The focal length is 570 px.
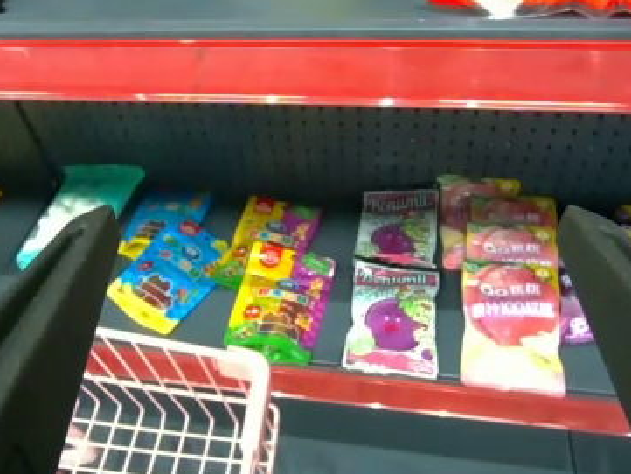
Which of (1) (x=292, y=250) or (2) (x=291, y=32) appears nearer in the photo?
(2) (x=291, y=32)

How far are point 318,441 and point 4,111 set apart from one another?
753 mm

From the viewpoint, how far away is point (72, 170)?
0.909 meters

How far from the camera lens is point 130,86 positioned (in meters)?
0.390

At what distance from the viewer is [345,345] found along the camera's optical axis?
672 mm

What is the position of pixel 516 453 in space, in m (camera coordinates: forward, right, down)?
(0.965, 0.343, 0.370)

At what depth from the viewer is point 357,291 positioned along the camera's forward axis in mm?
719

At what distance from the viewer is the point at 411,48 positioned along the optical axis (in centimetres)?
34.8

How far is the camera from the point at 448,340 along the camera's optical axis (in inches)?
26.48

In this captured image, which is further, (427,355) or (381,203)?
(381,203)

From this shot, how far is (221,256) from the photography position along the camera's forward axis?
793mm

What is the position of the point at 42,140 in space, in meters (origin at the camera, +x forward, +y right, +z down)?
(0.891, -0.432, -0.152)

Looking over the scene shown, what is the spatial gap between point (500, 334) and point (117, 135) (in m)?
0.614

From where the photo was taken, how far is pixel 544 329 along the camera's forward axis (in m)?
0.663

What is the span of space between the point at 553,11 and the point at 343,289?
0.449m

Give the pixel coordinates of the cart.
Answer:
(177, 432)

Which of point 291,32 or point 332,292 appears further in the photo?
point 332,292

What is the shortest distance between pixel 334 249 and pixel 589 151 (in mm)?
358
